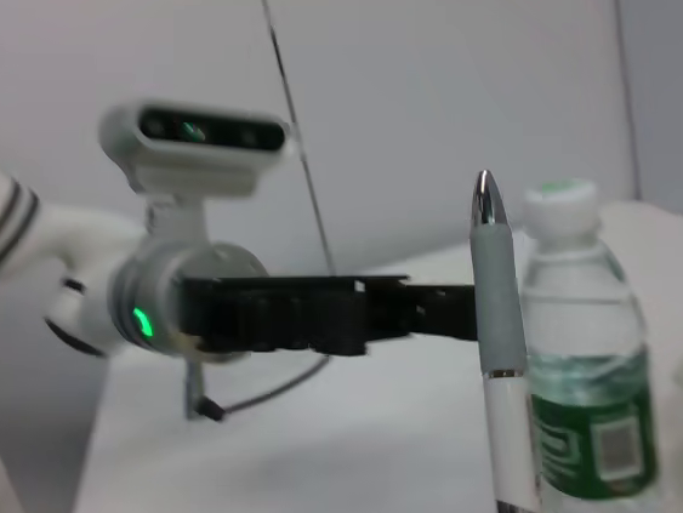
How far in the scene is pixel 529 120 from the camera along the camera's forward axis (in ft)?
2.63

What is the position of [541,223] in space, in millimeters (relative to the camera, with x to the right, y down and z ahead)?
(90, -15, 333)

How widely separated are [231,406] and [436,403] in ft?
0.54

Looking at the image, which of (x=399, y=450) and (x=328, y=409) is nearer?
(x=399, y=450)

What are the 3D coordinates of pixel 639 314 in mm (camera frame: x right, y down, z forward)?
(139, 27, 347)

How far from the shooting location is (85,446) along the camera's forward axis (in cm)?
87.3

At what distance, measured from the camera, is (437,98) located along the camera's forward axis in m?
0.79

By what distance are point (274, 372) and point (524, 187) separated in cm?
37.8

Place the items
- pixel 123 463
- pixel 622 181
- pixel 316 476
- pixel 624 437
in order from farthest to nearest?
pixel 622 181
pixel 123 463
pixel 316 476
pixel 624 437

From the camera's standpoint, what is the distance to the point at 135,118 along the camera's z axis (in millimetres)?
328

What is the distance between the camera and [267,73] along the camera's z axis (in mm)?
766

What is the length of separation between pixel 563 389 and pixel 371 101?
1.651 feet

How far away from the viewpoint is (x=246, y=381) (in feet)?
2.01

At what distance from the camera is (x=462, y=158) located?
812 millimetres

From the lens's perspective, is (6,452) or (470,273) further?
(6,452)

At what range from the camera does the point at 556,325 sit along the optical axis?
341mm

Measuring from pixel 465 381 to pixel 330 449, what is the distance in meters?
0.12

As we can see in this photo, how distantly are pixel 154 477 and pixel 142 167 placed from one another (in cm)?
25.7

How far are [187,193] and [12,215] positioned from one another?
0.653 ft

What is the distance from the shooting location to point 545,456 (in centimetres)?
37.1

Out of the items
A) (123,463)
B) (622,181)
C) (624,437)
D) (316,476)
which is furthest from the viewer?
(622,181)

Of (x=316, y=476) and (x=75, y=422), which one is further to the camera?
(x=75, y=422)

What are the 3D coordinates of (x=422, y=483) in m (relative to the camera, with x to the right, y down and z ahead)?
(0.049, 0.136, 0.441)
